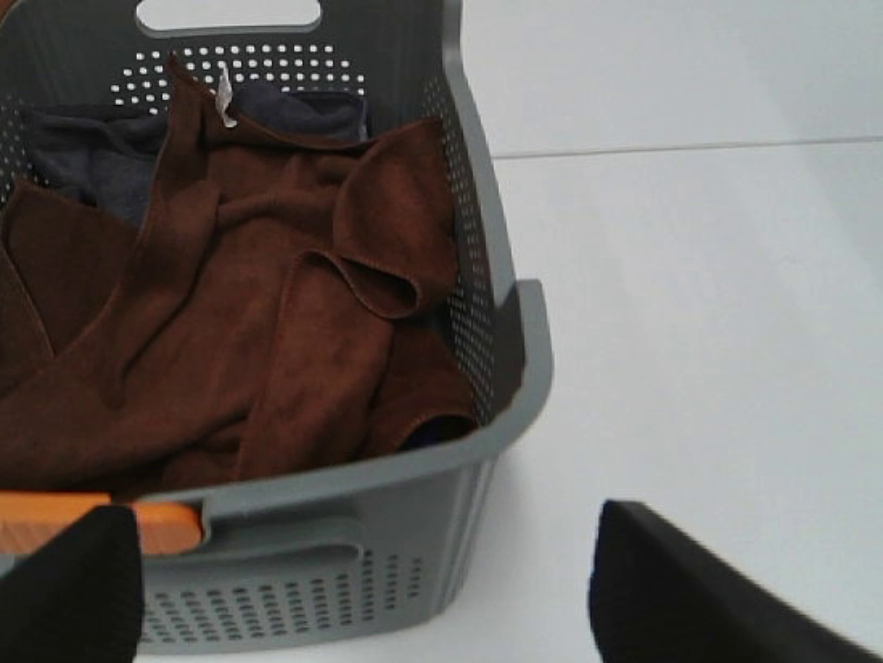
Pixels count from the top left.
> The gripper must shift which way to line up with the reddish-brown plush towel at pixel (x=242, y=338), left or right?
left
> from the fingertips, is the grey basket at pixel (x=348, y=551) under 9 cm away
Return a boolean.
false
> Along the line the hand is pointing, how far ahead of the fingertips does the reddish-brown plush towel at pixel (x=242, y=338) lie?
26.7 cm
